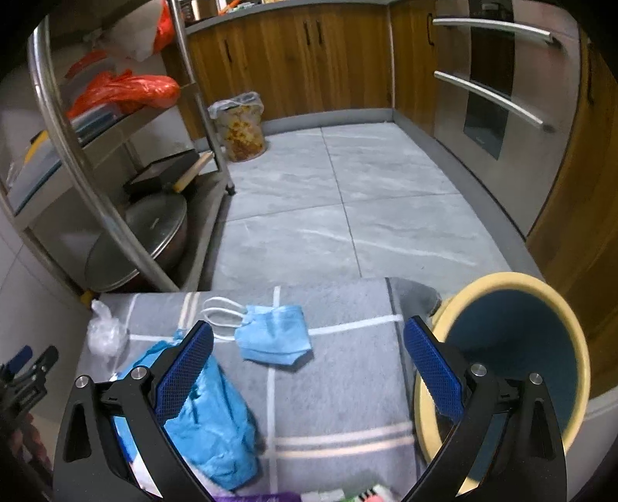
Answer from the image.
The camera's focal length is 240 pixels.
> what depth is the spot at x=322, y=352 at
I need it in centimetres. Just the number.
23.3
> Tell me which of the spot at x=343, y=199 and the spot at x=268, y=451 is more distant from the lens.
spot at x=343, y=199
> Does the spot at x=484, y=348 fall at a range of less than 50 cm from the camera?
Yes.
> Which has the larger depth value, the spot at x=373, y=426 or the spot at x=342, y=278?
spot at x=342, y=278
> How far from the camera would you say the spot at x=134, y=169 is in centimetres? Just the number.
72.0
